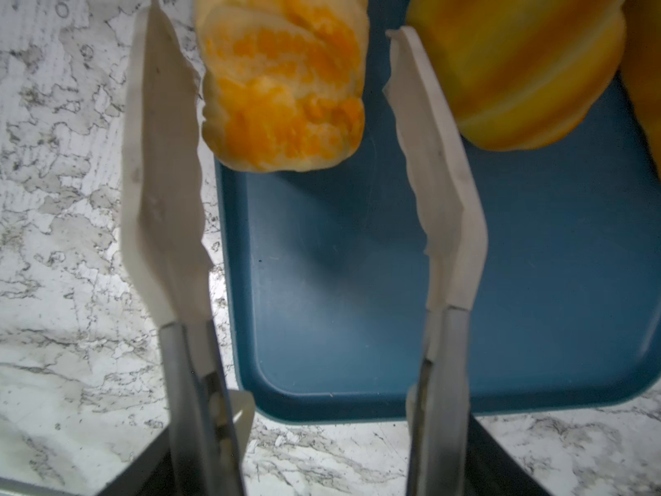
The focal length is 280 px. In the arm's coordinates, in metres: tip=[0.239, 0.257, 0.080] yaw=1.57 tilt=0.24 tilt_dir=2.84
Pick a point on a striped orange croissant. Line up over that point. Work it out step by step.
Striped orange croissant: pixel (525, 59)
Going straight down, the gripper lands at: (316, 306)
Error right in the picture ≈ 0.064 m
Error up in the picture ≈ 0.102 m
Picture right, in the arm's axes = (cos(yaw), sin(yaw)) = (cos(1.57), sin(1.57)) = (0.001, 1.000)
Picture up, in the arm's axes = (-sin(yaw), cos(yaw)) = (-1.000, 0.001)
Move = error right × picture right + error up × picture up = 0.064 × (0.001, 1.000) + 0.102 × (-1.000, 0.001) = (-0.102, 0.064) m
Goal = tip + move = (0.239, 0.257) + (-0.102, 0.064) = (0.137, 0.321) m
Distance to move = √((-0.102)² + 0.064²) = 0.120 m
Lined up before the move (within 0.02 m)? 0.120 ≥ 0.02, so no
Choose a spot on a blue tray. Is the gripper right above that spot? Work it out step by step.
Blue tray: pixel (602, 250)
Going straight down, the gripper lands at: (316, 306)
Error right in the picture ≈ 0.164 m
Error up in the picture ≈ 0.028 m
Picture right, in the arm's axes = (cos(yaw), sin(yaw)) = (cos(1.57), sin(1.57)) = (0.001, 1.000)
Picture up, in the arm's axes = (-sin(yaw), cos(yaw)) = (-1.000, 0.001)
Move = error right × picture right + error up × picture up = 0.164 × (0.001, 1.000) + 0.028 × (-1.000, 0.001) = (-0.028, 0.164) m
Goal = tip + move = (0.239, 0.257) + (-0.028, 0.164) = (0.211, 0.421) m
Distance to move = √((-0.028)² + 0.164²) = 0.166 m
Lined up (within 0.02 m)? 0.166 ≥ 0.02, so no
